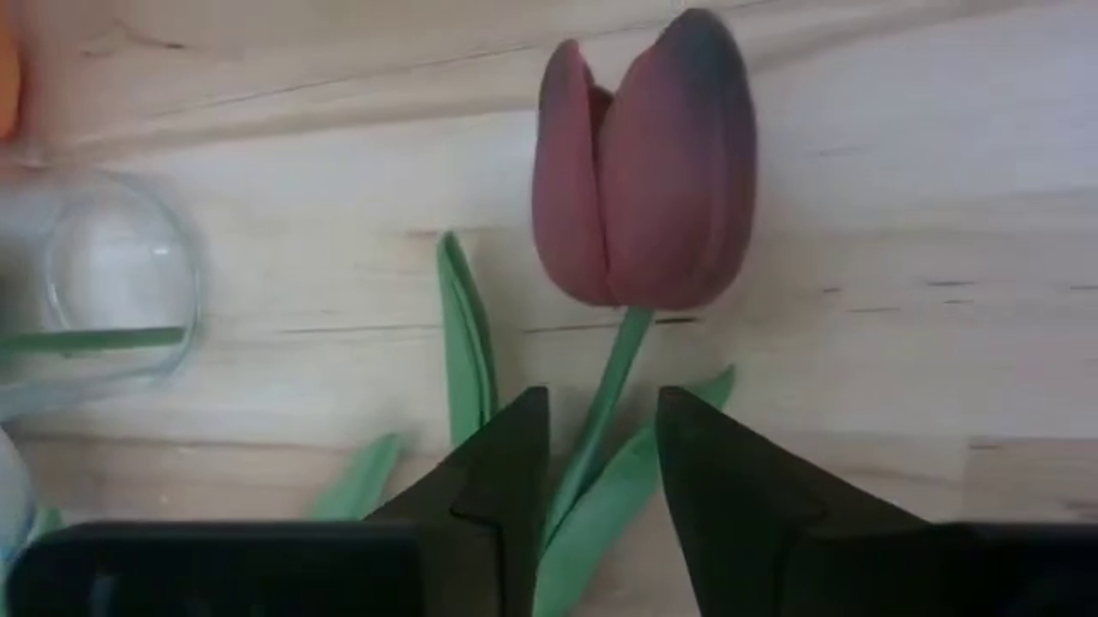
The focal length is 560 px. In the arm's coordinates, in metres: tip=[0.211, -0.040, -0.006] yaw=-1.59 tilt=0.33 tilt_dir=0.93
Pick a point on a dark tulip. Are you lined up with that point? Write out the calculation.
Dark tulip: pixel (645, 151)
Where the gripper would land: (611, 394)
Offset right in the picture ≈ 0.008 m
Offset up in the picture ≈ 0.046 m
Picture right, in the arm's axes = (cos(yaw), sin(yaw)) = (cos(-1.59), sin(-1.59)) = (-0.019, -1.000)
Picture up, in the arm's axes = (-sin(yaw), cos(yaw)) = (1.000, -0.019)
Move = offset right * picture right + offset up * picture up = 0.008 * (-0.019, -1.000) + 0.046 * (1.000, -0.019) = (0.046, -0.009) m
Goal = tip + move = (0.211, -0.040) + (0.046, -0.009) = (0.257, -0.049) m
Length of the move = sqrt(0.046^2 + (-0.009)^2) = 0.047 m
Lined up (within 0.02 m)? 0.047 >= 0.02, so no
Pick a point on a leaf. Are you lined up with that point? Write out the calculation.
Leaf: pixel (470, 365)
Where the gripper would land: (611, 394)
Offset right in the picture ≈ -0.031 m
Offset up in the picture ≈ 0.003 m
Picture right, in the arm's axes = (cos(yaw), sin(yaw)) = (cos(-1.59), sin(-1.59)) = (-0.019, -1.000)
Picture up, in the arm's axes = (-sin(yaw), cos(yaw)) = (1.000, -0.019)
Move = offset right * picture right + offset up * picture up = -0.031 * (-0.019, -1.000) + 0.003 * (1.000, -0.019) = (0.004, 0.031) m
Goal = tip + move = (0.211, -0.040) + (0.004, 0.031) = (0.215, -0.009) m
Length of the move = sqrt(0.004^2 + 0.031^2) = 0.031 m
Lined up (within 0.02 m)? 0.031 >= 0.02, so no
